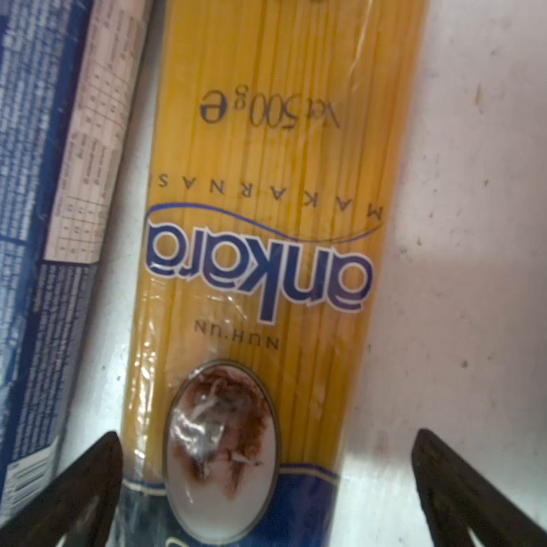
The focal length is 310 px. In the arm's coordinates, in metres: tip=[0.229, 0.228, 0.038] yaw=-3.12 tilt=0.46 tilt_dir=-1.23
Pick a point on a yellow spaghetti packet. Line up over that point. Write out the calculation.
Yellow spaghetti packet: at (287, 78)
Where the gripper would land: (259, 444)
Gap right in the picture ≈ 0.009 m
Gap up in the picture ≈ 0.105 m
Picture right, in the arm's axes = (cos(yaw), sin(yaw)) = (cos(-3.12), sin(-3.12)) = (-1.000, -0.022)
Picture up, in the arm's axes = (-sin(yaw), cos(yaw)) = (0.022, -1.000)
Move = gap right * picture right + gap up * picture up = 0.009 * (-1.000, -0.022) + 0.105 * (0.022, -1.000) = (-0.007, -0.105) m
Target = tip + move = (0.229, 0.228) + (-0.007, -0.105) = (0.222, 0.123) m
Length of the move = sqrt((-0.007)^2 + (-0.105)^2) = 0.105 m
Lined up already (within 0.02 m)? 0.105 >= 0.02, so no
